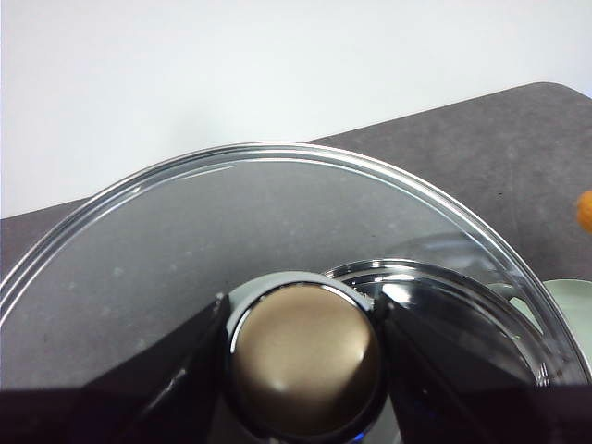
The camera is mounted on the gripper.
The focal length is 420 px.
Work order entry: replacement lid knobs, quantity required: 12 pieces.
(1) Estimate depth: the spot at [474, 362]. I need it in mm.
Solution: 87
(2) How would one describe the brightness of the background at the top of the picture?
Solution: Bright and nearly white
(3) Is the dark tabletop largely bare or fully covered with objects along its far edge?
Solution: Largely bare
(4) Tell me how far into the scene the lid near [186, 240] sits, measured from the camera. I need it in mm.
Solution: 194
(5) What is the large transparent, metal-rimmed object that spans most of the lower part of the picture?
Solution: A glass lid
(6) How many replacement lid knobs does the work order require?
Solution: The work order requires 12 replacement lid knobs.
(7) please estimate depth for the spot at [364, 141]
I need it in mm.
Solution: 827
